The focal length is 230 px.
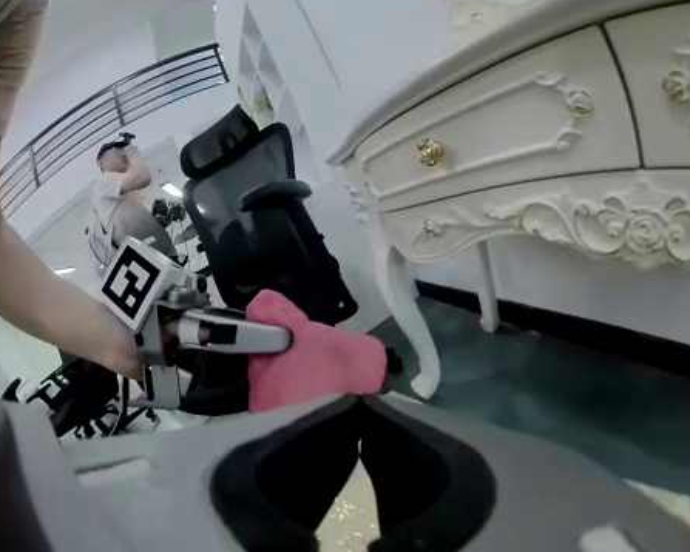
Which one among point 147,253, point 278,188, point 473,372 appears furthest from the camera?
point 473,372

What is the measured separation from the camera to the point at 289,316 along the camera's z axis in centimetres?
24.4

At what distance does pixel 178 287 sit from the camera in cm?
20.9

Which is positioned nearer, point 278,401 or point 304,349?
point 278,401

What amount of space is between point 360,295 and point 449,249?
90.3cm

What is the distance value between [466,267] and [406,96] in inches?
32.26

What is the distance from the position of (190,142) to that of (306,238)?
75.1cm

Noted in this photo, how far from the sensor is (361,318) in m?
1.23

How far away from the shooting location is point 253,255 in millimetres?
831

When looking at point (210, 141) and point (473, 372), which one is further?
point (210, 141)

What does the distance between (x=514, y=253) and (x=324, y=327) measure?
731 mm

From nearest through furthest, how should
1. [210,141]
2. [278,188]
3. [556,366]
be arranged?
[278,188]
[556,366]
[210,141]

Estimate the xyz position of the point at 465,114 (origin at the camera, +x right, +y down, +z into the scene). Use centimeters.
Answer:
(12.7, -17.5, 20.3)

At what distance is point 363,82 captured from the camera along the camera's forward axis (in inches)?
32.95

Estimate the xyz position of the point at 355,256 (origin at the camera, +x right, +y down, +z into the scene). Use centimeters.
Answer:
(5.4, -9.8, 116.7)

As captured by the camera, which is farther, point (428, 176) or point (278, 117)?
point (278, 117)

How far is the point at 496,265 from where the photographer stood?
29.71 inches

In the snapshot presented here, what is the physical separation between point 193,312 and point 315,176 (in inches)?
42.87

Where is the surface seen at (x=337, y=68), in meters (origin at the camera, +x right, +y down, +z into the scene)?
(-0.053, -1.007, 0.914)

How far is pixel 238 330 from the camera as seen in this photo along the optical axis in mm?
202

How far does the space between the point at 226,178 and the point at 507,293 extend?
1177 mm

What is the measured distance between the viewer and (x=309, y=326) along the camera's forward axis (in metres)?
0.24

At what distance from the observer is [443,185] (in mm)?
273
